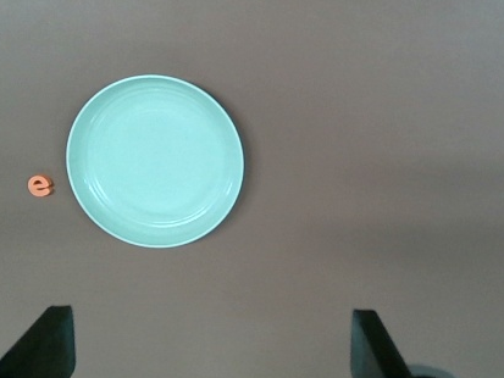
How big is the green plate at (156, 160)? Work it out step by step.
Real span ≈ 19.9 cm
Edges: (66, 161), (244, 161)
Span in pixels = 244 - 66 = 178 px
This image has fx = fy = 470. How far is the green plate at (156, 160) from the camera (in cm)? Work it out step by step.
Depth = focal length × real span / span in pixels = 470 × 19.9 / 178 = 52.5 cm
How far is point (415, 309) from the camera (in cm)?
57.6
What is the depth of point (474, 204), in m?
0.547
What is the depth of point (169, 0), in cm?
51.1
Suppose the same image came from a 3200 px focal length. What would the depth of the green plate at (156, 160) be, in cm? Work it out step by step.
Depth = focal length × real span / span in pixels = 3200 × 19.9 / 178 = 357.8 cm
